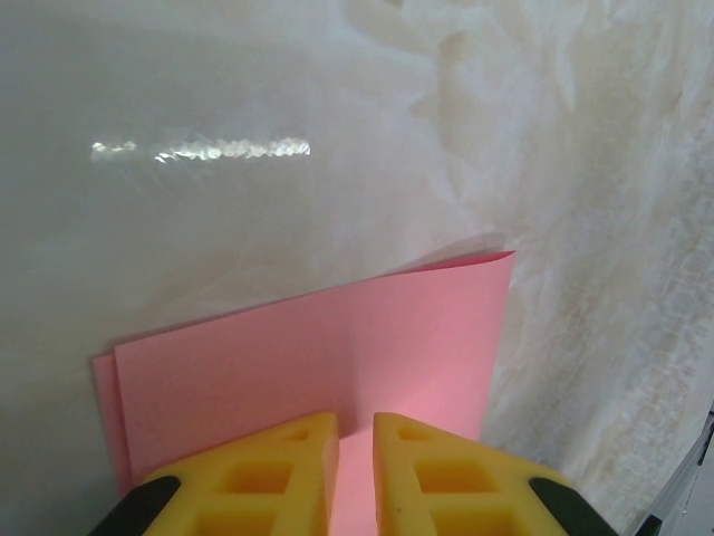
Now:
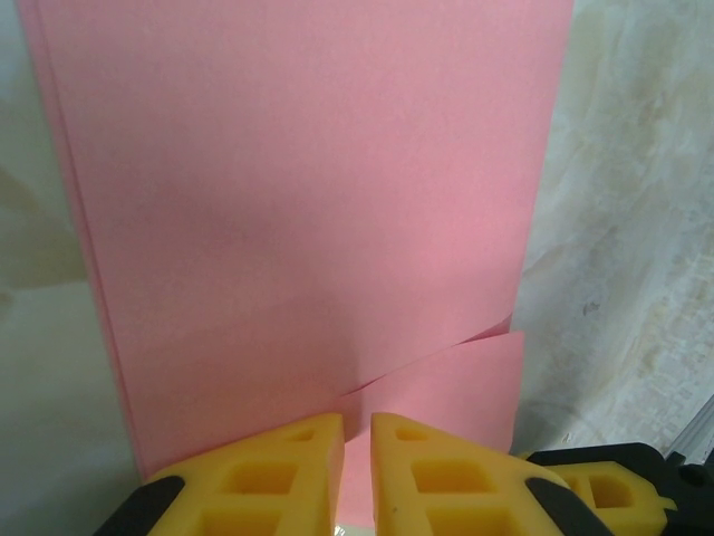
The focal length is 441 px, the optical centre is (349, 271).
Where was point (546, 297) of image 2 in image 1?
hidden
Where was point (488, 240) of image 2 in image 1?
hidden
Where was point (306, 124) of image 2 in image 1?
hidden
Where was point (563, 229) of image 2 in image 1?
[509, 424]
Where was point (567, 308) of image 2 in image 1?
hidden
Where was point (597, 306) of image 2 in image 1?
[549, 456]
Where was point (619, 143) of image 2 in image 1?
[556, 345]
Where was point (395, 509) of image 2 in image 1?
on the gripper
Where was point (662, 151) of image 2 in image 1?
[598, 327]
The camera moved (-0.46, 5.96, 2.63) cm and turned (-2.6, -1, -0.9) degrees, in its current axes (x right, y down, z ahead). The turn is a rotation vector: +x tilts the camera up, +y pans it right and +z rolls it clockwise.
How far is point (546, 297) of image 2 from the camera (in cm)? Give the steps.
Match in image 1: hidden, so can't triangulate
Estimated depth ≈ 13.4 cm
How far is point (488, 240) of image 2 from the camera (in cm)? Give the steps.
Match in image 1: hidden, so can't triangulate
Estimated depth ≈ 10.5 cm
